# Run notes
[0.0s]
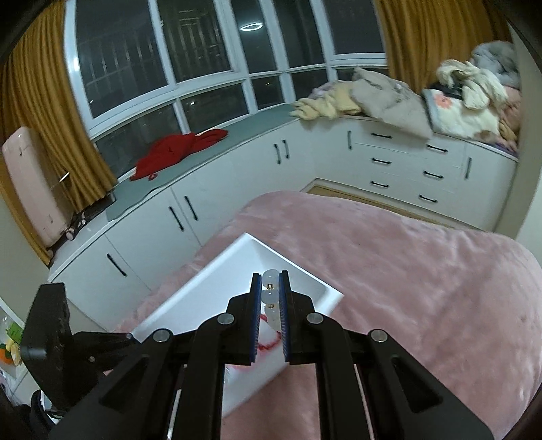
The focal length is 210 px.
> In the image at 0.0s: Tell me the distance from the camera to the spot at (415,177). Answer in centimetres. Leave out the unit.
102.0
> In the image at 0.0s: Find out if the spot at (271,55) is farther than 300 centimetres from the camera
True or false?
False
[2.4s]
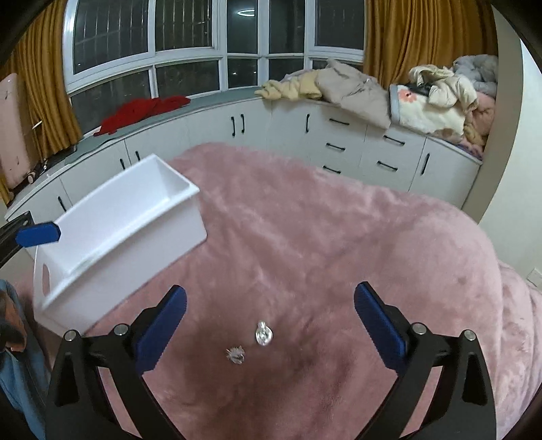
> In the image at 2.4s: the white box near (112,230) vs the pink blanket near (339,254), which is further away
white box
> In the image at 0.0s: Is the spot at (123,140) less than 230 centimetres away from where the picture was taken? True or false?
True
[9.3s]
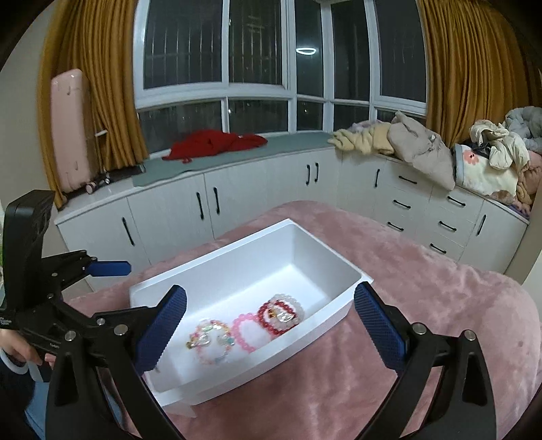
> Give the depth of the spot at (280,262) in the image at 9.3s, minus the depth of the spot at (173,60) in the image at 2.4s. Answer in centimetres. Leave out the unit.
-68.2
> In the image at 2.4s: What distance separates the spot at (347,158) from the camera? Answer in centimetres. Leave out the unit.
121.7
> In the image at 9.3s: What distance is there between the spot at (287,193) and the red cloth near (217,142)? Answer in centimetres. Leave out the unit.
50.0
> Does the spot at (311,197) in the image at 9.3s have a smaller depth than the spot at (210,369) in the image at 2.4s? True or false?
False
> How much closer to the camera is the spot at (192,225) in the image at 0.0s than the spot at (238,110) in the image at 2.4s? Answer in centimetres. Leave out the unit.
19.2
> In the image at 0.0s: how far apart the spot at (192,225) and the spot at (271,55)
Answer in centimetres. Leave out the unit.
183.4
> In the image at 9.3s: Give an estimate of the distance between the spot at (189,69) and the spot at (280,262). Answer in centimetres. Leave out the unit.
142.1
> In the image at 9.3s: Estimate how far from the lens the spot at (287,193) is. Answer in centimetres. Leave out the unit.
121.7
